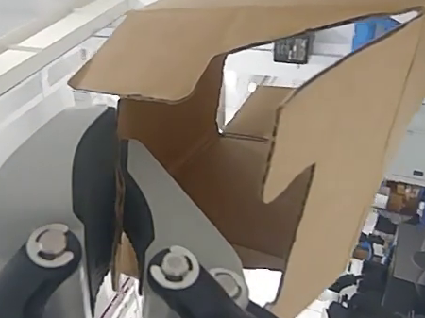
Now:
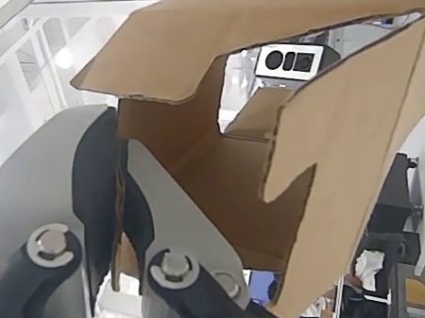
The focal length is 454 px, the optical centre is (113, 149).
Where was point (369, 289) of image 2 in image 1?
out of view
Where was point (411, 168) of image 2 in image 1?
out of view
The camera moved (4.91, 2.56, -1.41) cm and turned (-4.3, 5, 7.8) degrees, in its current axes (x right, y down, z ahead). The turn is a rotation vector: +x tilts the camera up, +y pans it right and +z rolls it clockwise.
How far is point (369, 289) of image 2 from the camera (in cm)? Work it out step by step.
Same point in image 1: out of view, so can't triangulate
Depth by eye ~ 306.0 cm
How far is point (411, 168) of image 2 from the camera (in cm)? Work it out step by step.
Same point in image 1: out of view, so can't triangulate
Depth by eye ~ 440.3 cm
